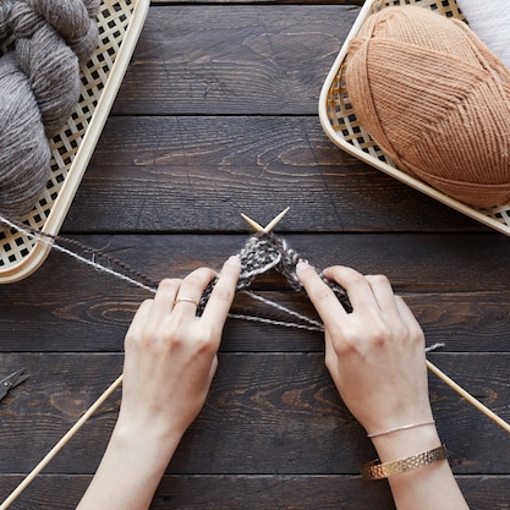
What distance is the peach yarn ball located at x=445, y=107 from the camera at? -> 76.9 centimeters
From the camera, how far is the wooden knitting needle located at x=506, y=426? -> 79.4 centimeters
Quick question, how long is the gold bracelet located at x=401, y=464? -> 6.6 centimeters
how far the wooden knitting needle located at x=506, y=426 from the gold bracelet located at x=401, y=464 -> 8.8 centimeters
